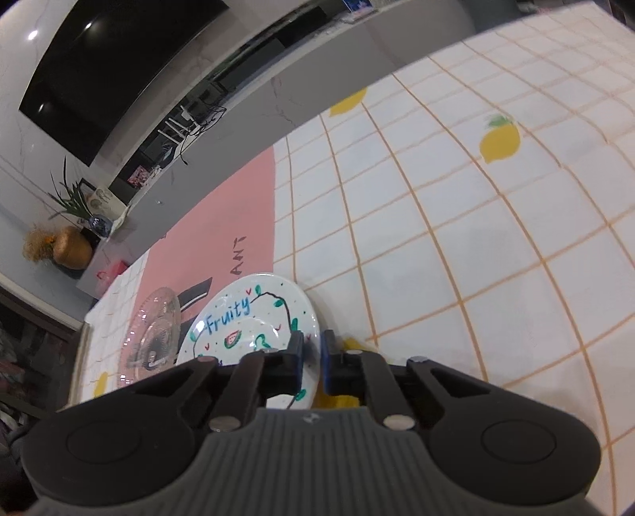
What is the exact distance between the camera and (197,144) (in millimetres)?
1249

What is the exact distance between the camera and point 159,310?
32.1 centimetres

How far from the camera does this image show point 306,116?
1.226 metres

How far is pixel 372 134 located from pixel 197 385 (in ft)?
0.801

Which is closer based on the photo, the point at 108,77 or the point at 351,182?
the point at 351,182

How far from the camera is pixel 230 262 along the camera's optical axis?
0.276m

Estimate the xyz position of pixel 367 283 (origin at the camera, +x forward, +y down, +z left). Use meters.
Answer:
(0.174, 0.009, -0.032)

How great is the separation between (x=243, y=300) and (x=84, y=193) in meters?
2.045

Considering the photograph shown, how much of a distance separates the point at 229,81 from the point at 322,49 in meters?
0.572

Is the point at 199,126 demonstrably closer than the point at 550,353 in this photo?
No

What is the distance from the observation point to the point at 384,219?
190 mm

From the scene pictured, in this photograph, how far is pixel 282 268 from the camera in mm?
226

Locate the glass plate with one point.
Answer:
(152, 329)

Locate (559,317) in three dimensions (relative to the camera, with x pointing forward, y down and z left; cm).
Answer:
(9.9, 2.3, -11.1)

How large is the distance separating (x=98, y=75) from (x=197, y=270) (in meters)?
1.499

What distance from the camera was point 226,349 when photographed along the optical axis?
19.6 cm

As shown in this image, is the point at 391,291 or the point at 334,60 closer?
the point at 391,291

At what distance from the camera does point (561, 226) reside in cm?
11.4
